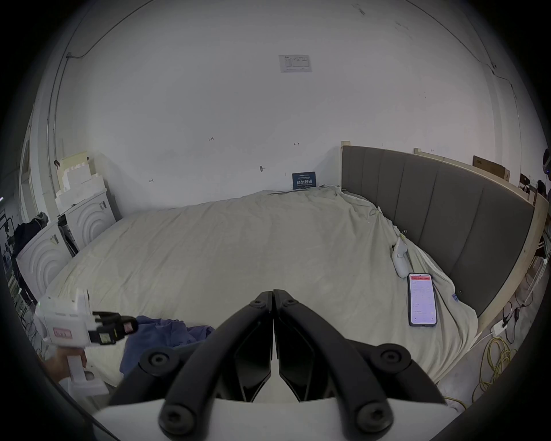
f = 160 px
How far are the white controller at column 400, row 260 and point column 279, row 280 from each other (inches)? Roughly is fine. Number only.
14
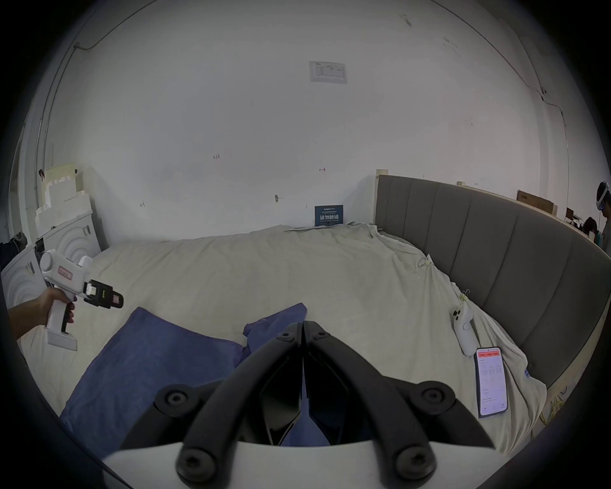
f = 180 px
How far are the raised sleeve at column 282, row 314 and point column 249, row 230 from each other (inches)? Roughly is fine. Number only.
31
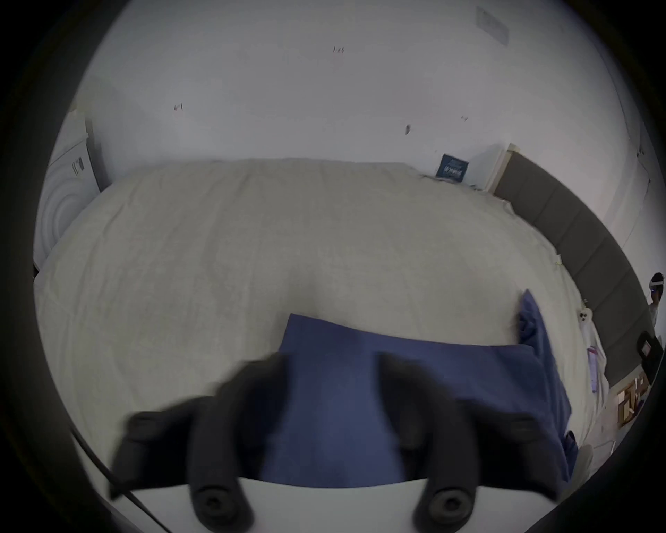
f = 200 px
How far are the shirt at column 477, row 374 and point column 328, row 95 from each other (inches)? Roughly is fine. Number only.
34
